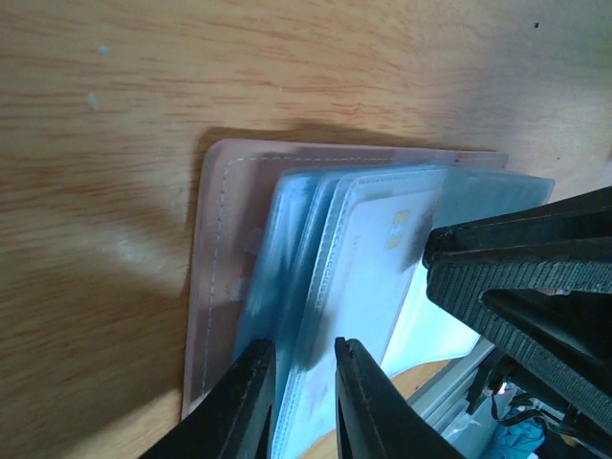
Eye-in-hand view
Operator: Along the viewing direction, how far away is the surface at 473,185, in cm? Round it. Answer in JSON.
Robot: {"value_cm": 13}
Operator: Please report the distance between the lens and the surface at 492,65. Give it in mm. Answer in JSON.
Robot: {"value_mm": 136}
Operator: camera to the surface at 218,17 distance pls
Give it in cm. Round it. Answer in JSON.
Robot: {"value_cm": 6}
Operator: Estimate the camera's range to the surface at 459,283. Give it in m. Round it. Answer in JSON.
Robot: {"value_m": 0.11}
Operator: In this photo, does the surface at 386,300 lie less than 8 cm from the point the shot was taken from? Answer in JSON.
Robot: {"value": false}
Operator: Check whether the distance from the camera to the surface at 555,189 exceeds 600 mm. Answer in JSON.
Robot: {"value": false}
